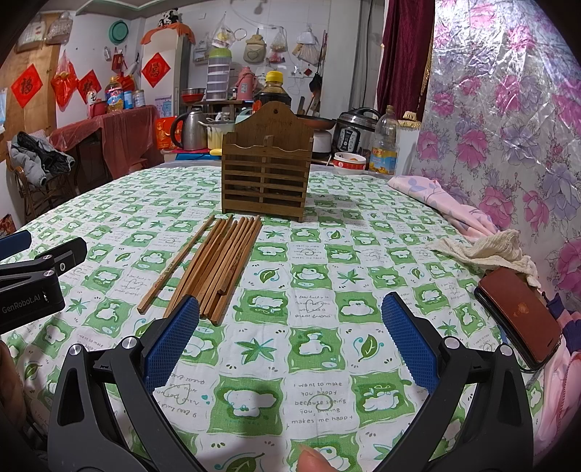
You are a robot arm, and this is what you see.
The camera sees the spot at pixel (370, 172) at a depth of 30.3 inches.
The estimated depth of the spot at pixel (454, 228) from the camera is 16.6 inches.
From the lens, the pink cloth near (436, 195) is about 19.4 inches away.
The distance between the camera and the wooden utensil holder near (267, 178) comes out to 13.7 inches.
